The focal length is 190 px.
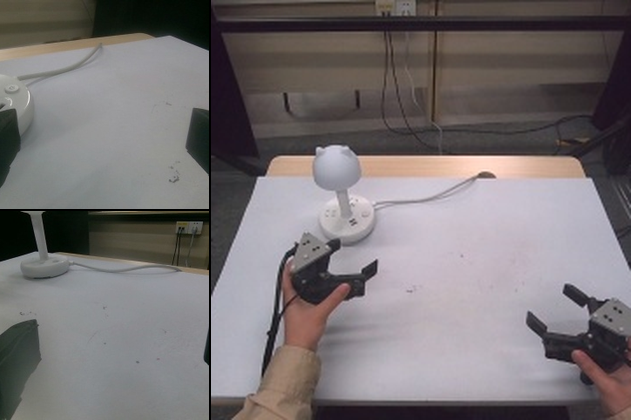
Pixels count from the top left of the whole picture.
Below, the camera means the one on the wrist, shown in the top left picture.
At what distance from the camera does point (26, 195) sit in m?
0.145

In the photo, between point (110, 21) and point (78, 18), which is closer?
point (110, 21)

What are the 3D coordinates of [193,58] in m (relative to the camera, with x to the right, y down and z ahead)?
(0.208, -0.108, 0.468)

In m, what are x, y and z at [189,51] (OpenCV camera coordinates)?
(0.215, -0.135, 0.507)

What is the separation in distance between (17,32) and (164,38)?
121.1 cm

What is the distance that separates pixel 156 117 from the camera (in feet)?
0.847

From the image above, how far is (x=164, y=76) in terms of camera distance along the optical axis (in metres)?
0.367

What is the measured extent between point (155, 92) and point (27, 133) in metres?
0.207

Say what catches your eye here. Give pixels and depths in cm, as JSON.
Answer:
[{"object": "round button", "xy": [12, 88], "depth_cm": 20.4}]

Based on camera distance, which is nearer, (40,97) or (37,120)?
(37,120)

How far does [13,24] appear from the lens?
132.3cm

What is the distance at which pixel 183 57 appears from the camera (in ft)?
1.523

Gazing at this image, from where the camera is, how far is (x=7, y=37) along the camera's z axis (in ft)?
4.389

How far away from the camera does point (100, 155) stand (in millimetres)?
192

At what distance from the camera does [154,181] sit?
180mm

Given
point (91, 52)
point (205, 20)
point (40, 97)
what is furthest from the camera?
point (205, 20)

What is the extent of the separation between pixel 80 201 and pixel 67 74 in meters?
0.208

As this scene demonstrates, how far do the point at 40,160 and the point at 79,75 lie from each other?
176 mm
